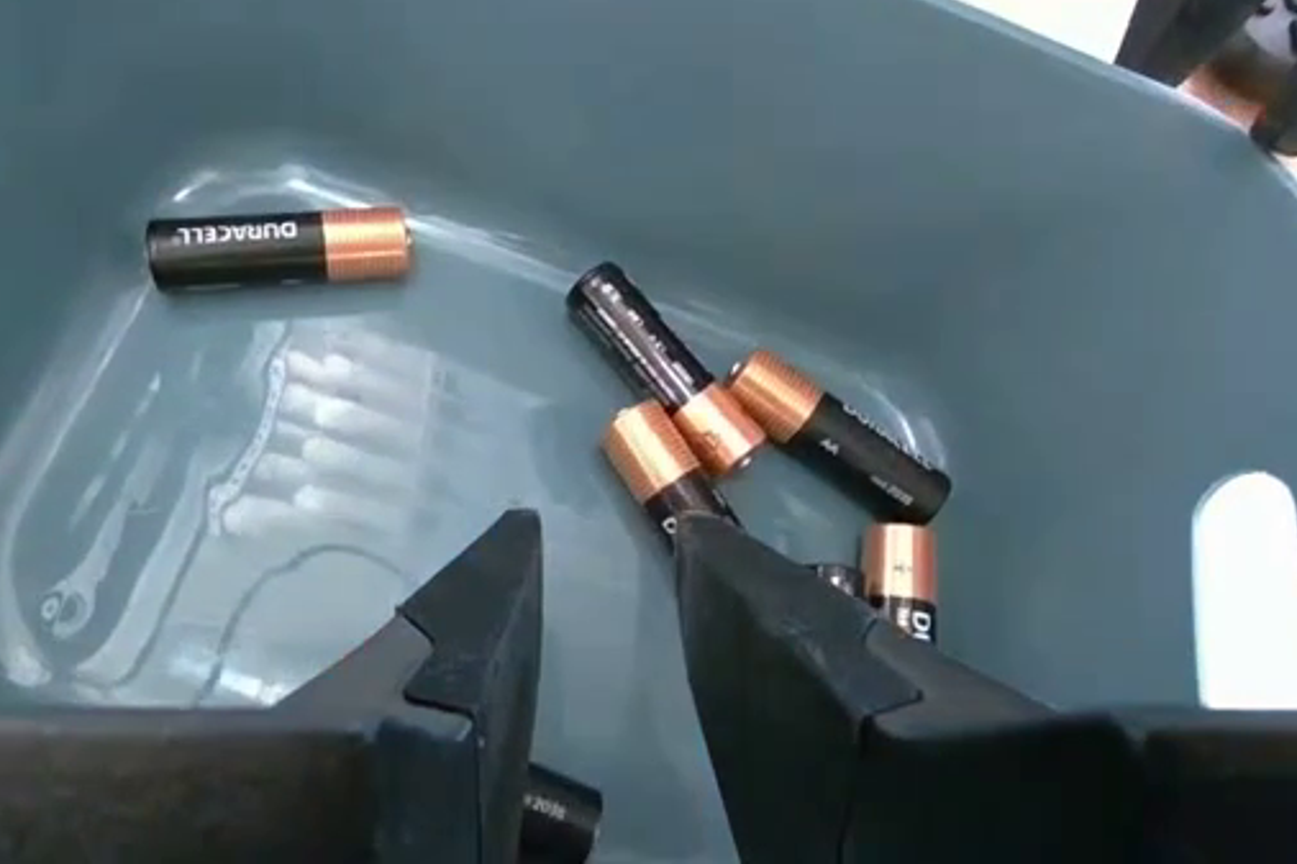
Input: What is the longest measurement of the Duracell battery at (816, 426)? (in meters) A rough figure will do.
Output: 0.05
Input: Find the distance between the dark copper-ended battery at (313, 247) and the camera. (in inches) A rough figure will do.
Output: 6
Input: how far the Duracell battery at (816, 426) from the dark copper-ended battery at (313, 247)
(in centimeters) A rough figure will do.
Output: 11
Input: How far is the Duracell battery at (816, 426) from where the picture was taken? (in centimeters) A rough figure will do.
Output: 17
